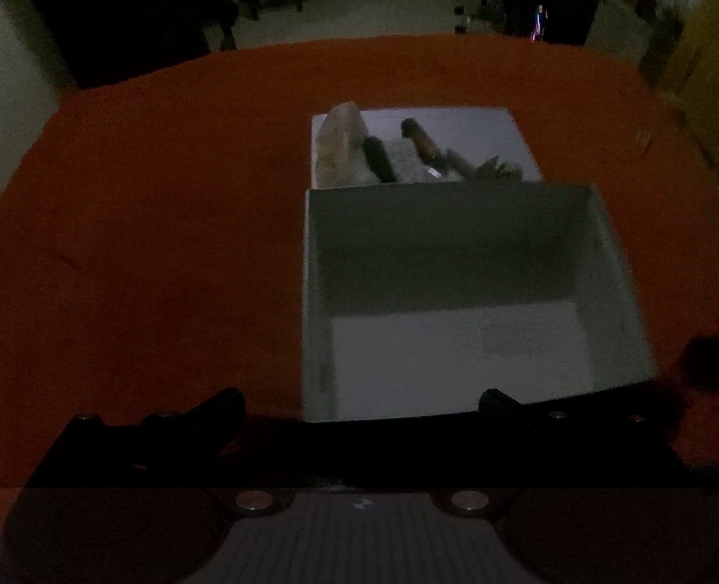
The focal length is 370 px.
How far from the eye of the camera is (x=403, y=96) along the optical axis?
65.7cm

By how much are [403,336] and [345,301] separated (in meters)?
0.086

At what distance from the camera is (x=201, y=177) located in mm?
602

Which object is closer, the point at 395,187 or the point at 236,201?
the point at 395,187

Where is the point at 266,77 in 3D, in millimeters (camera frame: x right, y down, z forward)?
(-213, -492, 732)

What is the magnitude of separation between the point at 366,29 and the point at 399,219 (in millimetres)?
1888

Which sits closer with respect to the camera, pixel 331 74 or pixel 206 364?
pixel 206 364

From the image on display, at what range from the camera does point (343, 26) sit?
1.752 metres

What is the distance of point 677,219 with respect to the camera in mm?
497

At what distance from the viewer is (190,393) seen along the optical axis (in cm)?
43.7

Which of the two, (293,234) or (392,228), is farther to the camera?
(293,234)

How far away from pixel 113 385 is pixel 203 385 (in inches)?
6.13

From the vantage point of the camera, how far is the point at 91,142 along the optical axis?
70.7 cm

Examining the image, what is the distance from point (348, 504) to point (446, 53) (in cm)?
92.4

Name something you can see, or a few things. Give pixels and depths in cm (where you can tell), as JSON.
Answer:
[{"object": "white sheet", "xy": [470, 127], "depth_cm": 55.3}, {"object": "brown tube", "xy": [420, 142], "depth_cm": 51.7}, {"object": "white open-topped box", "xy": [445, 230], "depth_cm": 44.4}, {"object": "black stick", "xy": [379, 159], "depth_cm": 49.9}, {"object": "clear packet", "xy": [339, 147]}]

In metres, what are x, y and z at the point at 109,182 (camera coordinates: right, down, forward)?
(-0.519, -0.235, 0.626)

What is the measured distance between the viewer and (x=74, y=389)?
440mm

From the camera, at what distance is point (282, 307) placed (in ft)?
1.574
